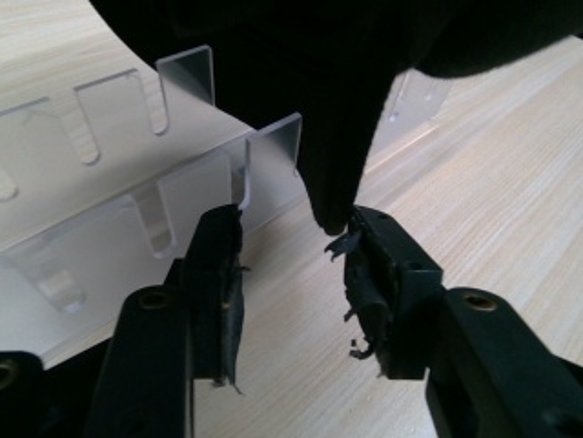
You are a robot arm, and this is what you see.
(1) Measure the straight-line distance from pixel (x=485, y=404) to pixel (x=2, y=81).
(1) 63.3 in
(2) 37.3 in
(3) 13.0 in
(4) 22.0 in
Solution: 3
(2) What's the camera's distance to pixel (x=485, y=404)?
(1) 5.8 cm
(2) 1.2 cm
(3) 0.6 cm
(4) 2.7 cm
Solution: 1
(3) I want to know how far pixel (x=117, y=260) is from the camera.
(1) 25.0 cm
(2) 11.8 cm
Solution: 2
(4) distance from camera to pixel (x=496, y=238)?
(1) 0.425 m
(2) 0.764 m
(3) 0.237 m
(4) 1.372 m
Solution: 3
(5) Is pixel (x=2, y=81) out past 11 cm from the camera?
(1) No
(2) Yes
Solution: 2
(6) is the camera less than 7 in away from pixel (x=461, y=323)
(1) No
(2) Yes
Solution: 2
